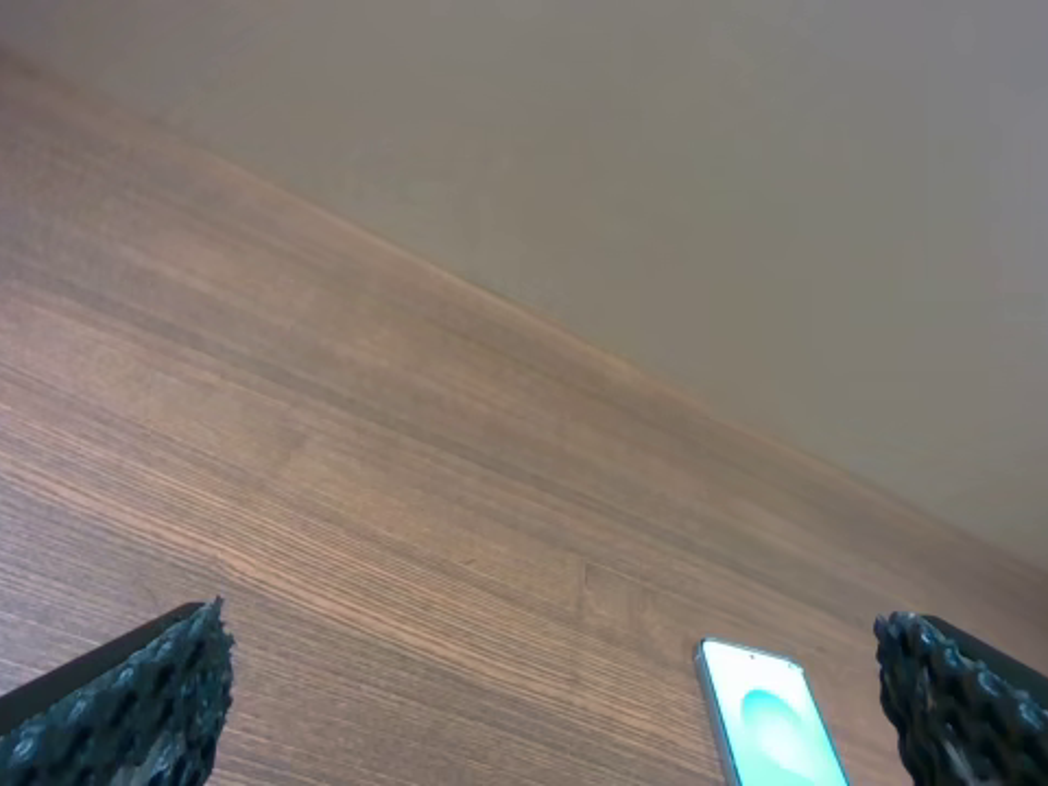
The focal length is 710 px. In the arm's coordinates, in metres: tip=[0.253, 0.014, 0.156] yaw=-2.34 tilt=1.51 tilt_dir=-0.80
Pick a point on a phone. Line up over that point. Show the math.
Phone: pixel (767, 719)
Spot straight below the gripper: below the picture
Gap right in the picture ~ 0.199 m
Gap up in the picture ~ 0.158 m
Picture right, in the arm's axes = (cos(yaw), sin(yaw)) = (cos(-2.34), sin(-2.34)) = (-0.696, -0.718)
Picture up, in the arm's axes = (-sin(yaw), cos(yaw)) = (0.718, -0.696)
Move = gap right * picture right + gap up * picture up = 0.199 * (-0.696, -0.718) + 0.158 * (0.718, -0.696) = (-0.025, -0.253) m
Goal = tip + move = (0.253, 0.014) + (-0.025, -0.253) = (0.228, -0.239) m
Length of the move = sqrt((-0.025)**2 + (-0.253)**2) = 0.254 m
Lined up to begin with (within 0.02 m)? 0.254 >= 0.02, so no
